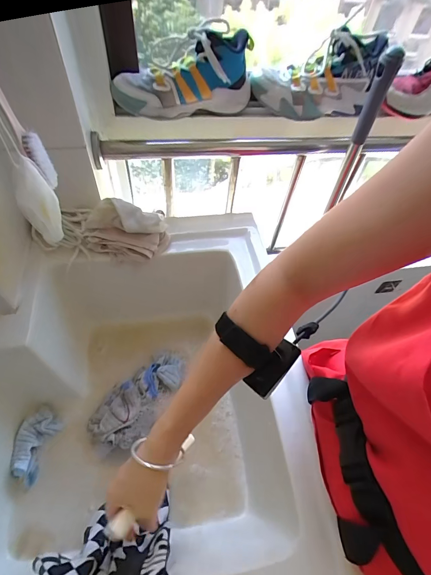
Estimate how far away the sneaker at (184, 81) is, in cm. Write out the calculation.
Opposite edges: (110, 84), (247, 73)
True span parallel to the image plane ≈ 22.4 cm
Span in the image = sqrt((247 - 110)^2 + (84 - 73)^2) = 137 px
Focal length ≈ 320 px
Depth = focal length * true span / span in the image = 320 * 22.4 / 137 = 52.3 cm
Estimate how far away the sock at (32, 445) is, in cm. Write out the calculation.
Opposite edges: (50, 406), (14, 479)
True span parallel to the image plane ≈ 13.2 cm
Span in the image = sqrt((50 - 14)^2 + (479 - 406)^2) = 81 px
Depth = focal length * true span / span in the image = 320 * 13.2 / 81 = 52.1 cm
